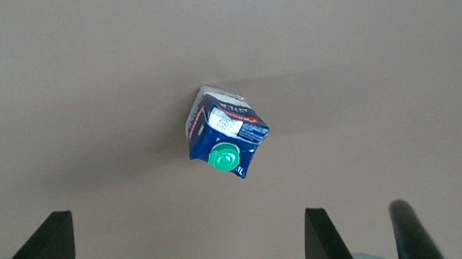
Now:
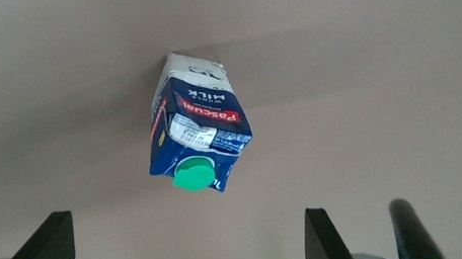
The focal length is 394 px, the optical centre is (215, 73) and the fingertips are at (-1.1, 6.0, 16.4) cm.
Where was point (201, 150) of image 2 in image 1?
[231, 136]
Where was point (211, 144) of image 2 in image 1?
[238, 133]
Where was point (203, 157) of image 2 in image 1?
[231, 144]
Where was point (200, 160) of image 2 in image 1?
[229, 146]
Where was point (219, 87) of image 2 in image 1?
[242, 105]
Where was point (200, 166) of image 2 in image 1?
[229, 150]
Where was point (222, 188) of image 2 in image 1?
[244, 175]
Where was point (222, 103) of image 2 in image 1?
[245, 113]
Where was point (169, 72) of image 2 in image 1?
[204, 93]
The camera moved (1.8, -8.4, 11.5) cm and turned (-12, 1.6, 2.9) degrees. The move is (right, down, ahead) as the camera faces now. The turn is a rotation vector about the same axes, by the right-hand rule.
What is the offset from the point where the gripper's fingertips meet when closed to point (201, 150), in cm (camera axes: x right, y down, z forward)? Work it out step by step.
Same point in image 1: (231, 136)
Lens distortion: small
Without the rotation = (231, 136) rotated by (12, -1.6, -2.9) degrees = (221, 52)
Parallax in y = 52 - 150 = -98 px
Pixels from centre = 52 - 73 = -21 px
Depth = (focal length * move down - pixels from centre * move ahead) / parallax = (394 * (-8.4) - (-21) * 11.5) / (-98) = (-3309.6 - (-241.5)) / (-98) = -3068.1 / (-98) = 31.3 cm
Right of the camera = (x - centre x) * depth / focal length = (201 - 215) * 31.3 / 394 = -1.1 cm
Down from the camera = (y - centre y) * depth / focal length = (150 - 73) * 31.3 / 394 = 6.1 cm
From the fingertips = (right, down, depth) - fingertips = (-1.1, 6.1, 31.3) - (-1.1, 6.0, 16.4) = (0.0, 0.1, 14.9) cm
Between the fingers? no
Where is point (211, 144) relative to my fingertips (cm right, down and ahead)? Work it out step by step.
Same point in image 1: (238, 133)
Lens distortion: small
Without the rotation = (238, 133) rotated by (12, -1.6, -2.9) degrees = (228, 49)
Parallax in y = 49 - 144 = -95 px
Pixels from centre = 49 - 73 = -24 px
Depth = (focal length * move down - pixels from centre * move ahead) / parallax = (394 * (-8.4) - (-24) * 11.5) / (-95) = (-3309.6 - (-276)) / (-95) = -3033.6 / (-95) = 31.9 cm
Right of the camera = (x - centre x) * depth / focal length = (211 - 215) * 31.9 / 394 = -0.3 cm
Down from the camera = (y - centre y) * depth / focal length = (144 - 73) * 31.9 / 394 = 5.7 cm
From the fingertips = (right, down, depth) - fingertips = (-0.3, 5.7, 31.9) - (-1.1, 6.0, 16.4) = (0.8, -0.3, 15.5) cm
Between the fingers? no
